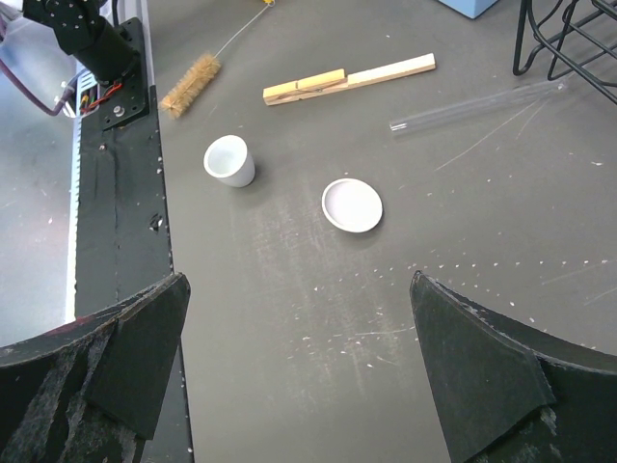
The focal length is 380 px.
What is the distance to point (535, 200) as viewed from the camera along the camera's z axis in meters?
0.292

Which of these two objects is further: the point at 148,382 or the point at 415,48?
the point at 415,48

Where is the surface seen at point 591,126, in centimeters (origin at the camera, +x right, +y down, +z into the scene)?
(22.7, -8.6, 29.9)

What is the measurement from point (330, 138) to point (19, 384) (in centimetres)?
34.2

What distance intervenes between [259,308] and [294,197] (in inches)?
4.28

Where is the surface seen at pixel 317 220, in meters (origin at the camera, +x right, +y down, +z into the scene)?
(0.008, -0.013, 0.344)

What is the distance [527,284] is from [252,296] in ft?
0.721

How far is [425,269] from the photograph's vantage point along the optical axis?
29.8 cm

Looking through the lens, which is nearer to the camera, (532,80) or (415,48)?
(532,80)

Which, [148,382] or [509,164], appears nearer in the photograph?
[148,382]

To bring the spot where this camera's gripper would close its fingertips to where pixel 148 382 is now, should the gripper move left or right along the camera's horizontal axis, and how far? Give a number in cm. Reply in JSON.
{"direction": "left", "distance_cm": 4.4}

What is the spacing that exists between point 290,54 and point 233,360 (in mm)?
339

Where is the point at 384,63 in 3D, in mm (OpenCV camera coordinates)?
(78, -177, 389)

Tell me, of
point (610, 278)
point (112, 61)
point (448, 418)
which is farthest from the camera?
point (112, 61)

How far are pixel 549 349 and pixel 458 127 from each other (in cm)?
29.6

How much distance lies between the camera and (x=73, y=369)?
0.076 m

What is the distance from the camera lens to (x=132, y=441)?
103 mm

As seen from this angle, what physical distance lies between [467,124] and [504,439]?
30.6 cm

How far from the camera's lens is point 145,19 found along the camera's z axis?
1.849 ft

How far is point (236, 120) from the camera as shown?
42.4 centimetres

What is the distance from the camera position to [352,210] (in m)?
0.327

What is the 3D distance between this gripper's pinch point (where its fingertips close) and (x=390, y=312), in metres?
0.165

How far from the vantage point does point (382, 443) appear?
262mm

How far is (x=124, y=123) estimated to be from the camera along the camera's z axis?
1.564 feet

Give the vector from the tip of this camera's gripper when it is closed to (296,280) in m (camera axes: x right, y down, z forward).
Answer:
(-0.007, 0.019, 0.180)

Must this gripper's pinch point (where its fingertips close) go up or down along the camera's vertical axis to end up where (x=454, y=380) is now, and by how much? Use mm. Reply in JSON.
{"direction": "down", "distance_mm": 22}

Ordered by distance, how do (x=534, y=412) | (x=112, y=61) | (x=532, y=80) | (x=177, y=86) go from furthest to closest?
(x=112, y=61) > (x=177, y=86) > (x=532, y=80) > (x=534, y=412)
